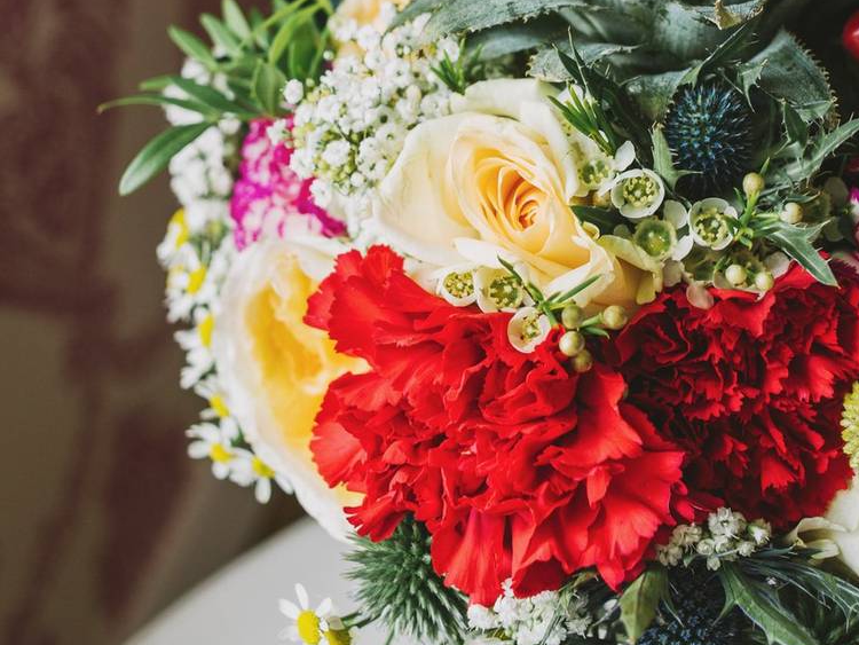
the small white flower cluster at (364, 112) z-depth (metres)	0.27
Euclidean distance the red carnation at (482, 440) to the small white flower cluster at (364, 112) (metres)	0.07
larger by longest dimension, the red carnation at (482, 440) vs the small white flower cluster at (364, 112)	red carnation
